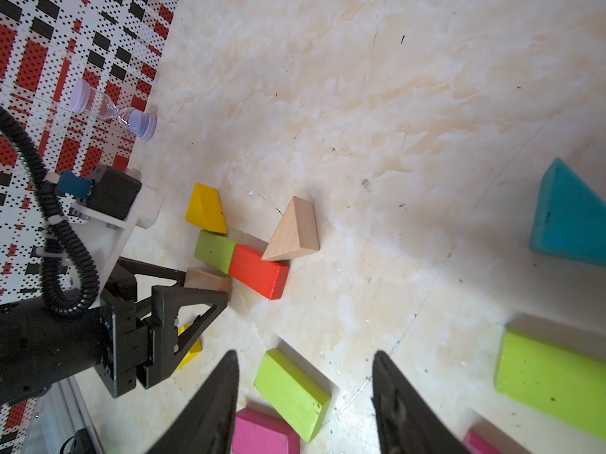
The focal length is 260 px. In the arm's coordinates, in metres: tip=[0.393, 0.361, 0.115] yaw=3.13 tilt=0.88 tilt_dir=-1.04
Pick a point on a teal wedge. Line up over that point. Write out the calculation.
Teal wedge: pixel (584, 232)
Spot straight below the gripper: (380, 335)
Offset right in the picture ≈ 0.102 m
Offset up in the picture ≈ 0.050 m
Picture right, in the arm's axes = (cos(yaw), sin(yaw)) = (cos(3.13), sin(3.13)) = (-1.000, 0.012)
Picture up, in the arm's axes = (-sin(yaw), cos(yaw)) = (-0.012, -1.000)
Move = offset right · picture right + offset up · picture up = 0.102 · (-1.000, 0.012) + 0.050 · (-0.012, -1.000) = (-0.103, -0.049) m
Goal = tip + move = (0.393, 0.361) + (-0.103, -0.049) = (0.290, 0.312) m
Length of the move = √((-0.103)² + (-0.049)²) = 0.114 m
Lined up before the move (within 0.02 m)? 0.114 ≥ 0.02, so no
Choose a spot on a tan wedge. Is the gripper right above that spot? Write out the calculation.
Tan wedge: pixel (295, 232)
Spot straight below the gripper: (380, 335)
Offset right in the picture ≈ -0.050 m
Offset up in the picture ≈ 0.068 m
Picture right, in the arm's axes = (cos(yaw), sin(yaw)) = (cos(3.13), sin(3.13)) = (-1.000, 0.012)
Picture up, in the arm's axes = (-sin(yaw), cos(yaw)) = (-0.012, -1.000)
Move = offset right · picture right + offset up · picture up = -0.050 · (-1.000, 0.012) + 0.068 · (-0.012, -1.000) = (0.049, -0.069) m
Goal = tip + move = (0.393, 0.361) + (0.049, -0.069) = (0.442, 0.292) m
Length of the move = √(0.049² + (-0.069)²) = 0.085 m
Lined up (within 0.02 m)? 0.085 ≥ 0.02, so no
